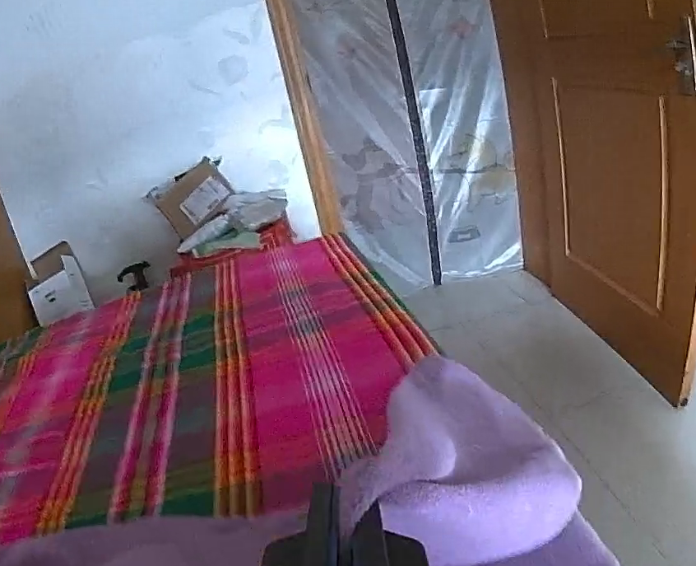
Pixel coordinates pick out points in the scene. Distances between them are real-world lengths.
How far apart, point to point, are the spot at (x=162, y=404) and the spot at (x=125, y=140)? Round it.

124 centimeters

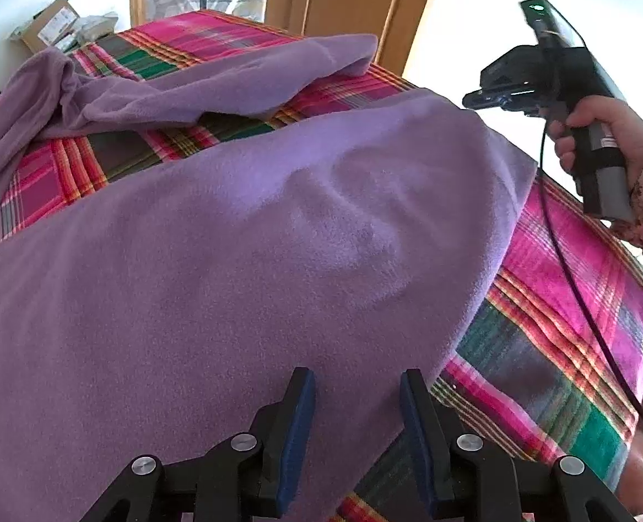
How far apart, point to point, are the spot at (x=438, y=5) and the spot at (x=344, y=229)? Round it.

129 centimeters

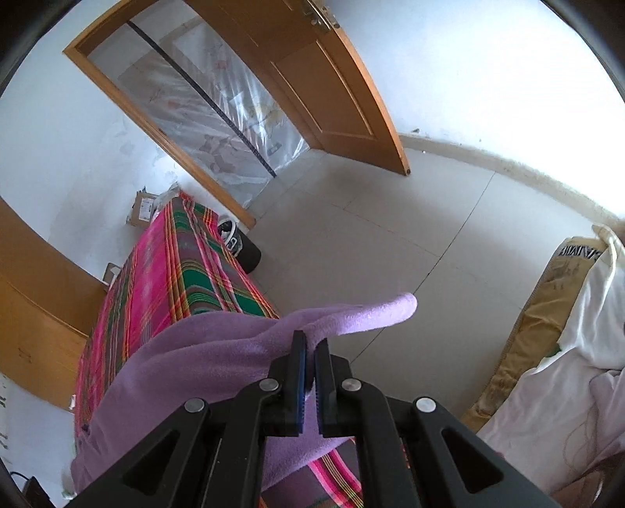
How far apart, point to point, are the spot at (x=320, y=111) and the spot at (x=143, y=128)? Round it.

108 centimeters

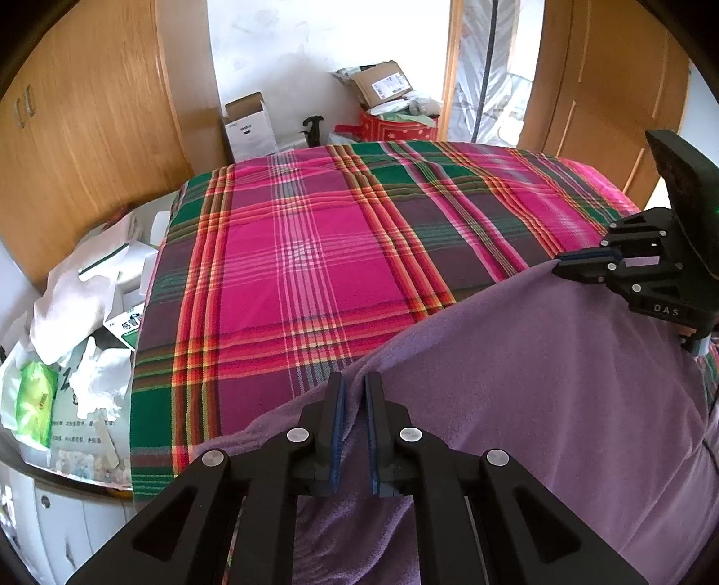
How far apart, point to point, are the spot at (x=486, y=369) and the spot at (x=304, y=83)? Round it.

118 centimeters

